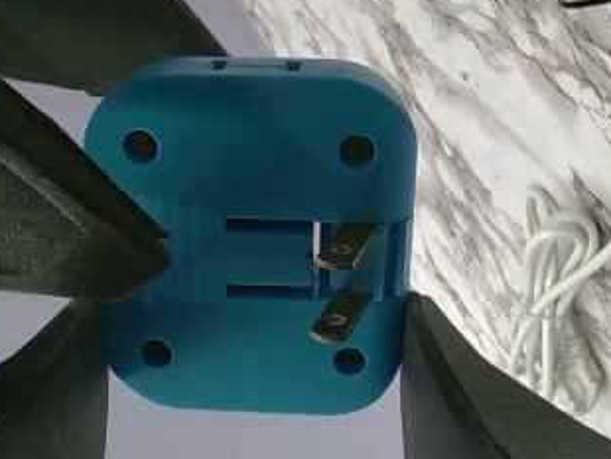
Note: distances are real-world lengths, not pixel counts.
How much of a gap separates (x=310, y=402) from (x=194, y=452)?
1.981 feet

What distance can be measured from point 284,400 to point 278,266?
0.087 feet

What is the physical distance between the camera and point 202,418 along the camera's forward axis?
720 mm

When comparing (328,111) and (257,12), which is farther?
(257,12)

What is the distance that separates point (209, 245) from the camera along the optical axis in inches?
5.06

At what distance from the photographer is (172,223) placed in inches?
5.02

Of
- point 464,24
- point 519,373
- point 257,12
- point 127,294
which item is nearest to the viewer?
point 127,294

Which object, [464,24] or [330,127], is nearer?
[330,127]

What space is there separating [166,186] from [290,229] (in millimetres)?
21

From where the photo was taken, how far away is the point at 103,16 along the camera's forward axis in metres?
0.161

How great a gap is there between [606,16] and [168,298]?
331 mm

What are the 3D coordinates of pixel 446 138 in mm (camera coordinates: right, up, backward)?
(106, 69, -584)

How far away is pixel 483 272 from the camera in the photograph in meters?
0.626

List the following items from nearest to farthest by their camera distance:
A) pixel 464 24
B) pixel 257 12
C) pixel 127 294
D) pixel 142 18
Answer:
pixel 127 294 < pixel 142 18 < pixel 464 24 < pixel 257 12

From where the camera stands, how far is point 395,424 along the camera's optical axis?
2.453 feet

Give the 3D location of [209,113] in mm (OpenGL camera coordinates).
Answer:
(-15, 18, -121)

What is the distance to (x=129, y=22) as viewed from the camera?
160 mm

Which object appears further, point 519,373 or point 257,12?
point 257,12

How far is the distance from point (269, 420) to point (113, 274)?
647 millimetres

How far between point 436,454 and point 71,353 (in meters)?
0.054

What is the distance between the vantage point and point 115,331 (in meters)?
0.132

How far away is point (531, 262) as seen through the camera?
0.487 metres

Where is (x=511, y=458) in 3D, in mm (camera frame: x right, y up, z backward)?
(20, -22, -75)
